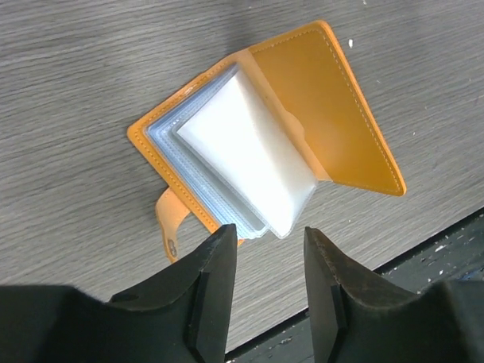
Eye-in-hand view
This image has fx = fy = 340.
Q: Looking down the gripper's axis, how far ahead of the tips is the orange-tan bifold card holder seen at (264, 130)?
A: about 8.4 centimeters
